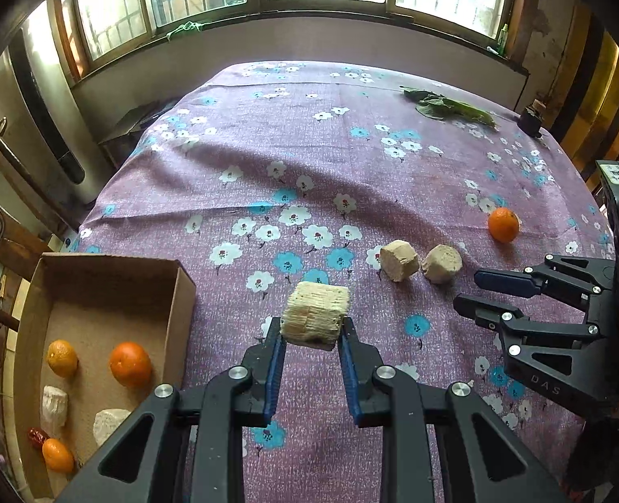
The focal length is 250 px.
When the open brown cardboard box at (179, 298) and the purple floral cloth at (313, 148) are compared by distance to the camera, the closer is the open brown cardboard box.
The real-world distance between the purple floral cloth at (313, 148) and the open brown cardboard box at (179, 298) is approximately 21.6 cm.
Relative to the camera, point (505, 140) sits at a depth of 32.4 cm.
Along the depth axis, point (475, 200) lies beyond point (344, 284) by 4.7 cm.
